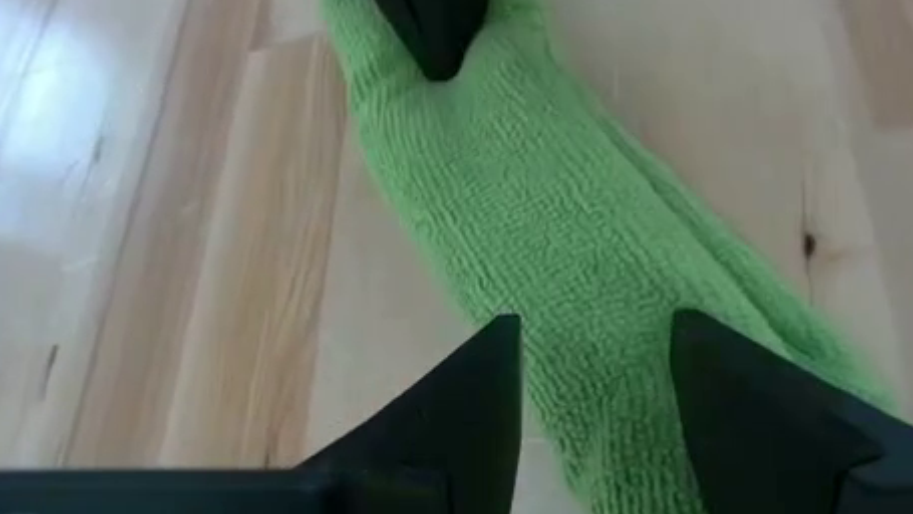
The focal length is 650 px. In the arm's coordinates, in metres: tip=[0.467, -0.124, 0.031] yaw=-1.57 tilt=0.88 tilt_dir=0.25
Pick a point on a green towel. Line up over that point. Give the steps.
Green towel: at (560, 229)
Where the gripper would land: (618, 377)
Error right in the image: about -0.010 m
Error up in the image: about 0.034 m
Image right, in the arm's axes = (cos(yaw), sin(yaw)) = (cos(-1.57), sin(-1.57)) = (0.001, -1.000)
Image up, in the arm's axes = (-sin(yaw), cos(yaw)) = (1.000, 0.001)
Move = error right * image right + error up * image up = -0.010 * (0.001, -1.000) + 0.034 * (1.000, 0.001) = (0.034, 0.010) m
Target = tip + move = (0.467, -0.124) + (0.034, 0.010) = (0.501, -0.114) m
Distance to move = sqrt(0.034^2 + 0.010^2) = 0.035 m
Lined up before the move (within 0.02 m)? 0.035 >= 0.02, so no
